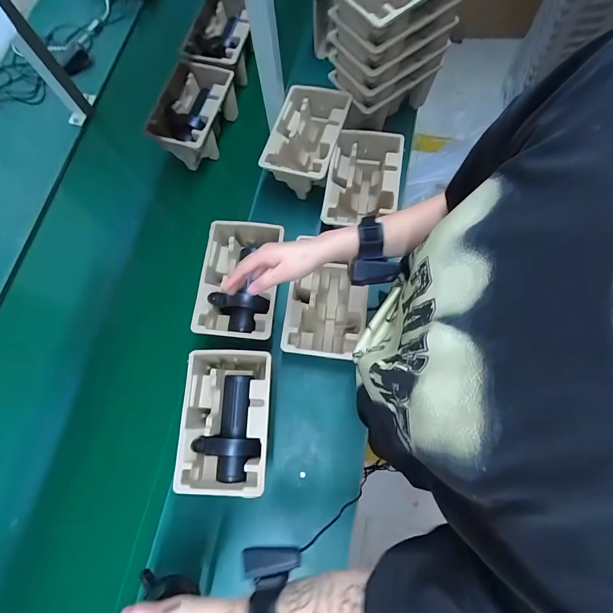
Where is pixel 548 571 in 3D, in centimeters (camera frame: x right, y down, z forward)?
(13.0, 14.2, 17.6)

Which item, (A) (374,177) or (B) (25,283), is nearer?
(A) (374,177)

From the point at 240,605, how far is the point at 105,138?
120.3 cm

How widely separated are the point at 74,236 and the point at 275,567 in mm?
1393

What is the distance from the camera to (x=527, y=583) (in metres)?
0.19

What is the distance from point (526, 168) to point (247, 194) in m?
1.19

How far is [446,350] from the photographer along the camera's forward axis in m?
0.25

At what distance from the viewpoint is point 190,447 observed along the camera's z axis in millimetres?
536

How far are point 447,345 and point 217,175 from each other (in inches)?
44.86

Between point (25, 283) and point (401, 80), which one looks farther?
point (25, 283)

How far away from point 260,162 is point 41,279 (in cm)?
117.8

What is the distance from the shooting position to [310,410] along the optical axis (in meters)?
0.64

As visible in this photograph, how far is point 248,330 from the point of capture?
590 mm

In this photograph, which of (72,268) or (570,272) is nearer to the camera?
(570,272)

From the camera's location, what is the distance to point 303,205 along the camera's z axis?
76.3 centimetres

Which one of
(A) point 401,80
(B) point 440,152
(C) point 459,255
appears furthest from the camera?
(B) point 440,152

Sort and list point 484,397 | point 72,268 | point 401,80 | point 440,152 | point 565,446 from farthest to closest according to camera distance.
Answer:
point 440,152
point 72,268
point 401,80
point 484,397
point 565,446

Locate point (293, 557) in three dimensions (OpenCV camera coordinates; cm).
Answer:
(-1.6, 29.7, 38.8)

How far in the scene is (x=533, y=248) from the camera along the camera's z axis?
0.21 m

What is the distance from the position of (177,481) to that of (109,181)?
109.6 centimetres

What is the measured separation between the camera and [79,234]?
51.07 inches

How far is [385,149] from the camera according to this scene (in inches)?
28.41

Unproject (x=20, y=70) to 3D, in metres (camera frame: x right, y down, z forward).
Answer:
(-0.773, -0.637, 0.887)
